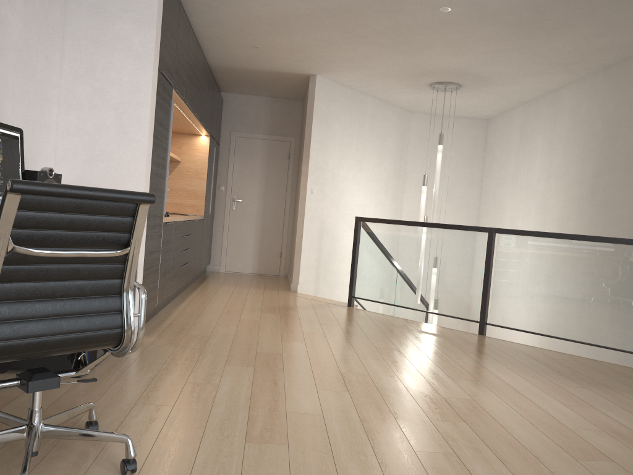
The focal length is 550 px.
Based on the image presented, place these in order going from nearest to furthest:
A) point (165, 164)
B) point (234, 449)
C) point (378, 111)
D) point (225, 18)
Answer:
point (234, 449) → point (165, 164) → point (225, 18) → point (378, 111)

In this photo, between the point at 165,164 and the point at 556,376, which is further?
the point at 165,164

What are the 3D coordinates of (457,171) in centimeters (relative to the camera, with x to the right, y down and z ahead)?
(219, -104, 855)

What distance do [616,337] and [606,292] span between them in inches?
14.3

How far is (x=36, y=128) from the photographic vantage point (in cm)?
336

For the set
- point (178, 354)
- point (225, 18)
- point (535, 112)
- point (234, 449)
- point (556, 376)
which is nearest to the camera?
point (234, 449)

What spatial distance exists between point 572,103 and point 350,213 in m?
3.00

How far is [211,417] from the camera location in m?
2.52

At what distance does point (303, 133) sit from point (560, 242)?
3.81 m

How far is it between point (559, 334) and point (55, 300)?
415 cm

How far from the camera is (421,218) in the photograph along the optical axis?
266 inches

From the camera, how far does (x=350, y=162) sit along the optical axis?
742cm

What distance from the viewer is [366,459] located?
222 centimetres

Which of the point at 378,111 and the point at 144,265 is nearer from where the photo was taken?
the point at 144,265

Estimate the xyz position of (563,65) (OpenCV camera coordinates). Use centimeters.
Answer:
(250, -174, 556)

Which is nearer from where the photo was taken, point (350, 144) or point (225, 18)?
point (225, 18)

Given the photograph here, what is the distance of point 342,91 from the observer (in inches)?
282

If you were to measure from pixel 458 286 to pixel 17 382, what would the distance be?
4168mm

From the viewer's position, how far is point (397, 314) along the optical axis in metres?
6.87

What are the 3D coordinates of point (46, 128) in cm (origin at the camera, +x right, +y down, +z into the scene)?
(-173, -70, 351)

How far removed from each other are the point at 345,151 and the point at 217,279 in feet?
7.97

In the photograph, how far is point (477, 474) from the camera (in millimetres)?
2173

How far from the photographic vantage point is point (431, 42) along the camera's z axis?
17.0 feet
